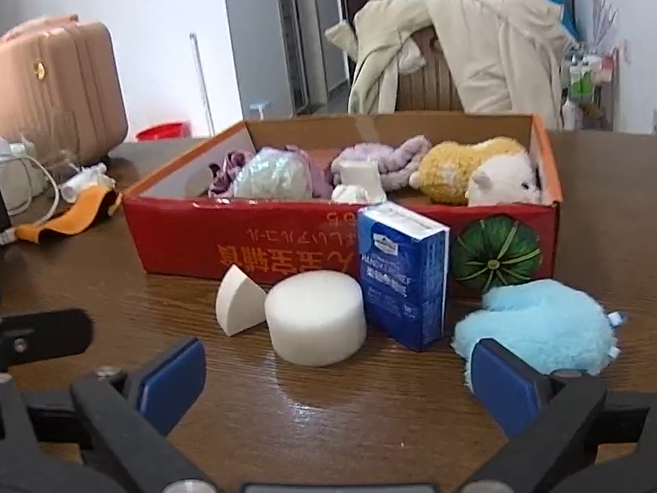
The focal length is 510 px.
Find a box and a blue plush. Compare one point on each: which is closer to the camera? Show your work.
Box: at (401, 246), depth ≈ 26.3 cm
Blue plush: at (553, 326), depth ≈ 23.2 cm
Depths: 23.2 < 26.3
Answer: blue plush
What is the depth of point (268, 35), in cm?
315.0
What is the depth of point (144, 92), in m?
2.978
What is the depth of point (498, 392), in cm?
10.9
